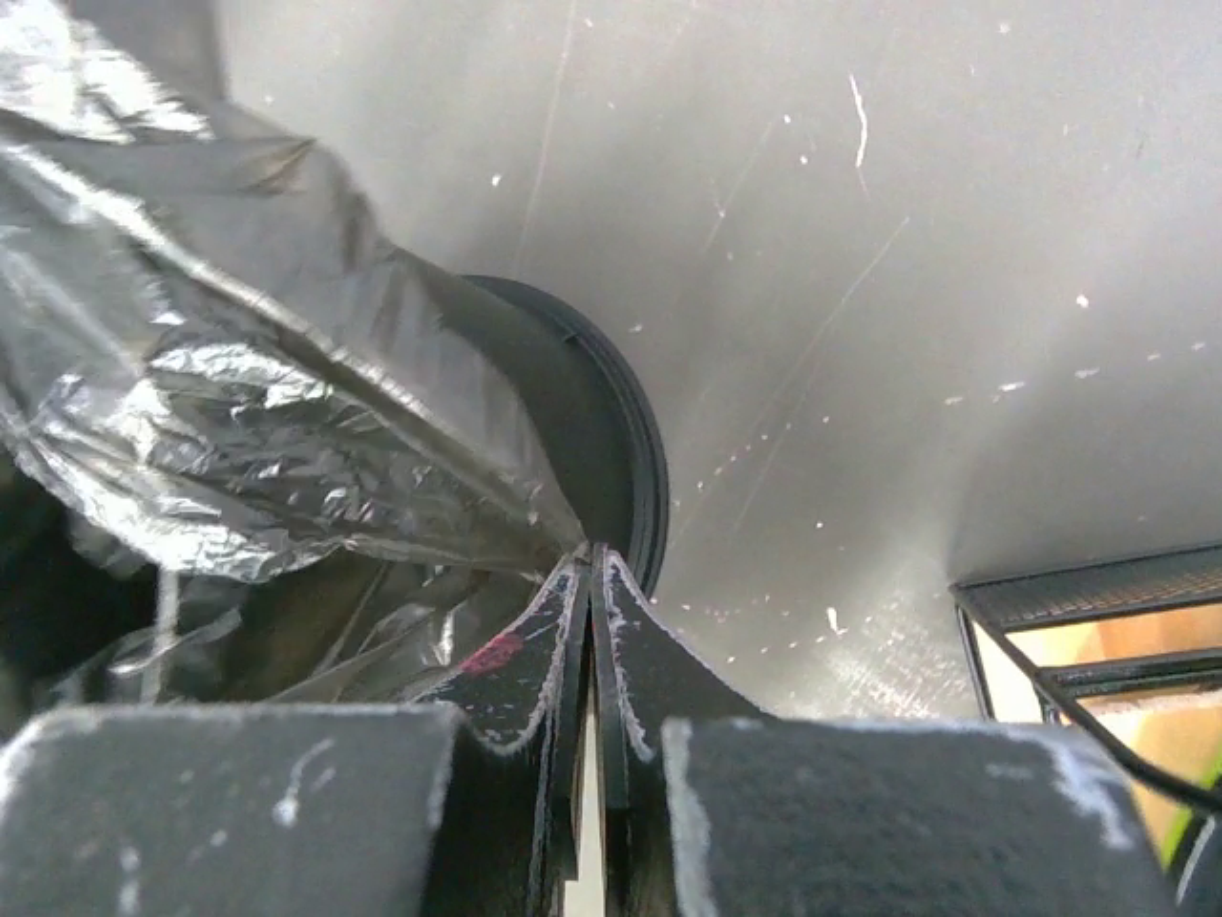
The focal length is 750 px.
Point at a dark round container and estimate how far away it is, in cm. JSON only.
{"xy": [613, 430], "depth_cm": 34.9}
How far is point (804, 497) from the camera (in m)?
0.332
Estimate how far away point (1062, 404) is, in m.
0.299
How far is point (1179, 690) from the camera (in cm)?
15.4
